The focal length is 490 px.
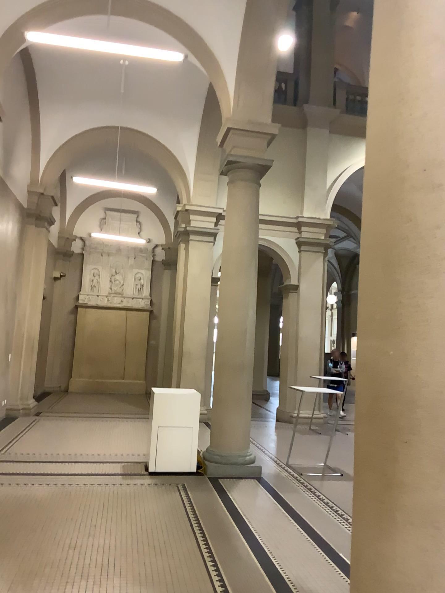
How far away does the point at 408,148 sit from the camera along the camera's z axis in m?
2.52

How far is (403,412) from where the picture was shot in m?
2.37

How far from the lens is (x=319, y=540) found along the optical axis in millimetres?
4137

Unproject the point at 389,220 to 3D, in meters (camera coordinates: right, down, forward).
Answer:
(0.86, -0.36, 2.54)

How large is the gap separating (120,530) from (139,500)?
0.66 m

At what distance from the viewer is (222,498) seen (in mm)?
4980

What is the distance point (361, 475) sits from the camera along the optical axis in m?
2.44

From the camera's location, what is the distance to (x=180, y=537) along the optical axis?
13.4 ft

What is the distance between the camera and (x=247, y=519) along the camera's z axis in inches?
177

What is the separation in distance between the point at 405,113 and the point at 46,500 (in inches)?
172

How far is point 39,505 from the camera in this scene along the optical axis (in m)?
4.47

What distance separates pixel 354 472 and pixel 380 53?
2237mm

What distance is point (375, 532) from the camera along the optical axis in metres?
2.36

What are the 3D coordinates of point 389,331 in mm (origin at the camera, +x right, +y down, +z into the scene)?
(840, 206, 2467)

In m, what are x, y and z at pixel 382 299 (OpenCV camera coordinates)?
(0.82, 0.04, 2.52)
